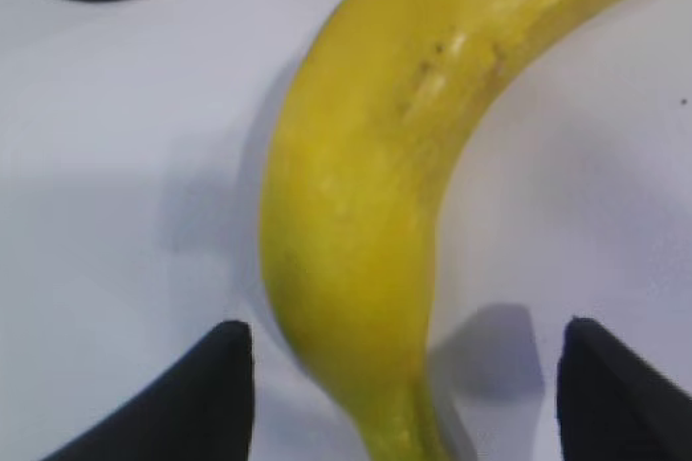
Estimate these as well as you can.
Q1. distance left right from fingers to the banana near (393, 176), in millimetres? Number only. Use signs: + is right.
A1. -2

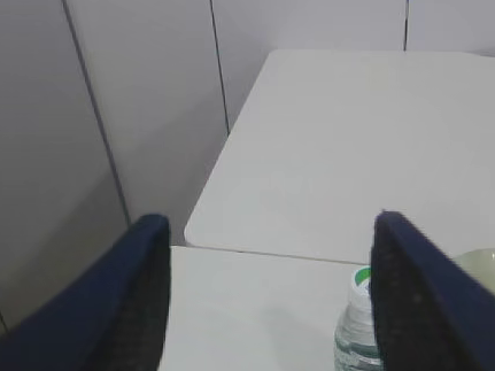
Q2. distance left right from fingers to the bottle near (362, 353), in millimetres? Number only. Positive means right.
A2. 71

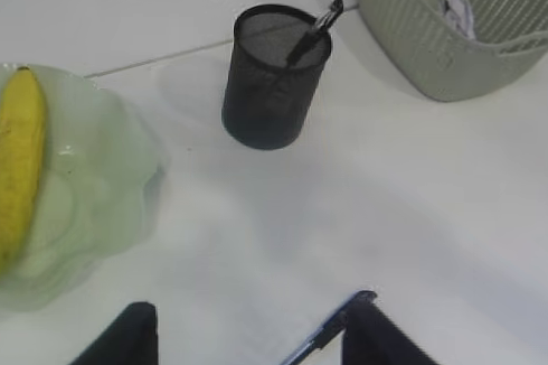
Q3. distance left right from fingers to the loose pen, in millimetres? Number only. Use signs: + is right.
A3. 36

